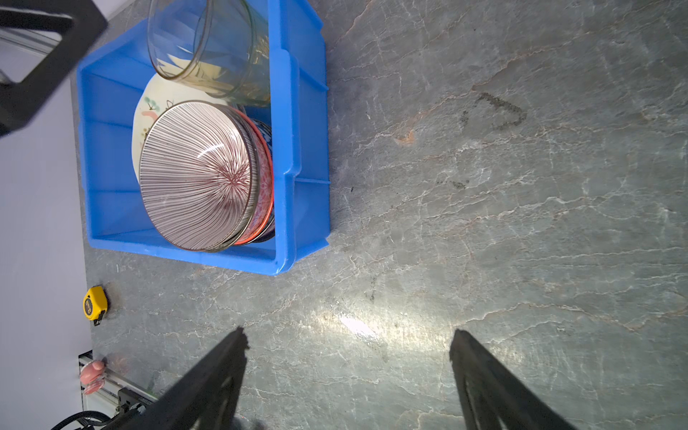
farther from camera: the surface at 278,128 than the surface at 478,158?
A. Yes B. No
B
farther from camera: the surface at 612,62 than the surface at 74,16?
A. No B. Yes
B
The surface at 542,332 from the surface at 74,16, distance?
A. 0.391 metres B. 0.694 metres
A
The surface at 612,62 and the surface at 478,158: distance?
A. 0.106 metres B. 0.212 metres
A
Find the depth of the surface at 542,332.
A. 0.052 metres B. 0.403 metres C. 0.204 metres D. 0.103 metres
C
